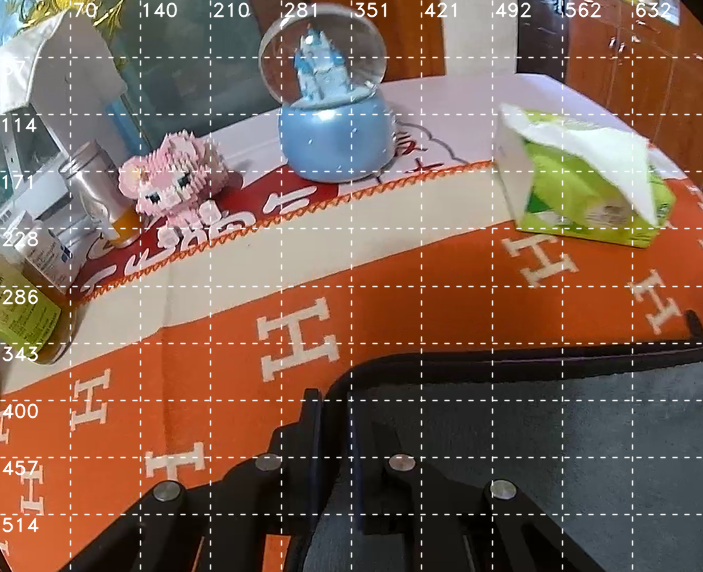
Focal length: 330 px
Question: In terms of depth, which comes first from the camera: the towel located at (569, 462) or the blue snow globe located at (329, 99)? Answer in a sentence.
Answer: The towel is in front.

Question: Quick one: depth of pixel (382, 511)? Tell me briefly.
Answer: 5.9 centimetres, roughly.

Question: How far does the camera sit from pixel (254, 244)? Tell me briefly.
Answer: Roughly 24.3 centimetres from the viewpoint.

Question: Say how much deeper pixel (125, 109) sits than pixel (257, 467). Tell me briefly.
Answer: About 28.4 centimetres.

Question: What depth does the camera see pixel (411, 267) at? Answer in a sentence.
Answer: The depth is 21.1 centimetres.

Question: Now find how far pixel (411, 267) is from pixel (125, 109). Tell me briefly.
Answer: Somewhere around 47.2 centimetres.

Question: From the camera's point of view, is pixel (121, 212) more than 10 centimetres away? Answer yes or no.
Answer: yes

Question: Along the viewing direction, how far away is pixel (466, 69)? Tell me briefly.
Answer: About 44.4 centimetres.

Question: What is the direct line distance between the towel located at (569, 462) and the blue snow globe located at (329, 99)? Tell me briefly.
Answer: Just about 28.0 centimetres.

